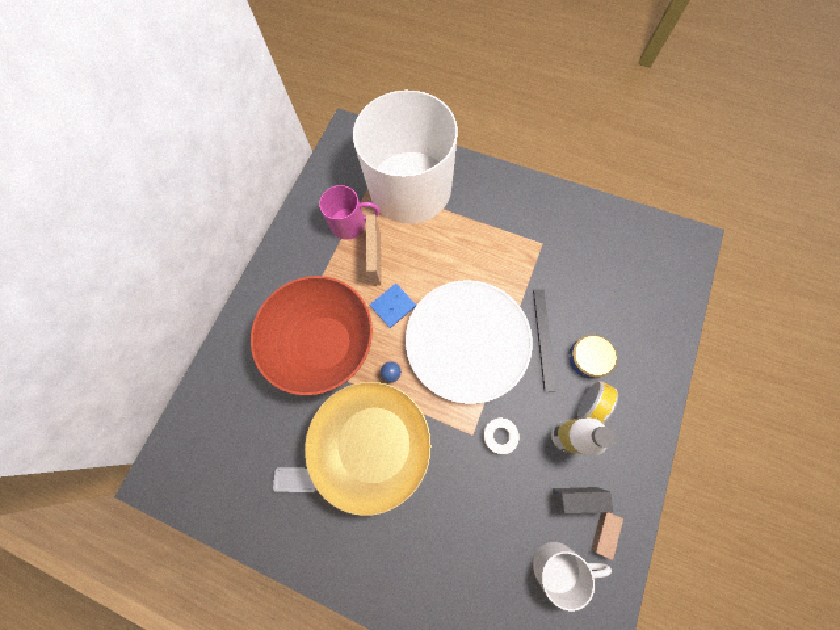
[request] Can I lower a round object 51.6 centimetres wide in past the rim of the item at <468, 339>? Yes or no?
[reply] No
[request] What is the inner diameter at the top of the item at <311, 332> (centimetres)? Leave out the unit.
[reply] 22.4
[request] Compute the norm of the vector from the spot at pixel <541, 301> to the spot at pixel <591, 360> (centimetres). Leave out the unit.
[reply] 15.4
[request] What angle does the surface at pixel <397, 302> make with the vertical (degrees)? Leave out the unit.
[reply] 89
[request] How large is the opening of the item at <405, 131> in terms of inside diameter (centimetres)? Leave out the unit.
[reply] 19.6
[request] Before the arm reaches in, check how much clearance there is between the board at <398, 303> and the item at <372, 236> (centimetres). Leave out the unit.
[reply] 2.0
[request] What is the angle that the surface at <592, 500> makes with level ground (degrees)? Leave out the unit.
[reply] 0
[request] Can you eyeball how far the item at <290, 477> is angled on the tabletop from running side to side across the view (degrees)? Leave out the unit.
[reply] 1
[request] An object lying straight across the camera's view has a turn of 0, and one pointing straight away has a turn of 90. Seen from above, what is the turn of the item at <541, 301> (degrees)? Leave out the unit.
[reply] 89
